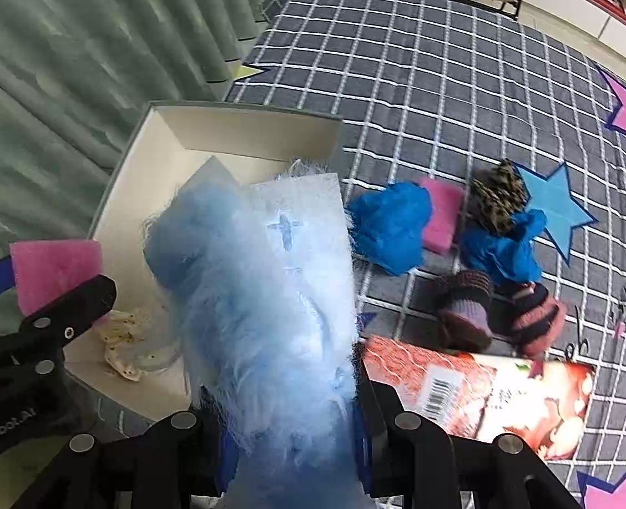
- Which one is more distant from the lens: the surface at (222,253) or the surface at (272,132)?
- The surface at (272,132).
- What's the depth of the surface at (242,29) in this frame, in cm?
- 109.3 cm.
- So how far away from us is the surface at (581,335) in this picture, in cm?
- 28.6 cm.
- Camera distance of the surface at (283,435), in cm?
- 7.5 cm.
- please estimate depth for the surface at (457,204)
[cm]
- 31.9 cm.
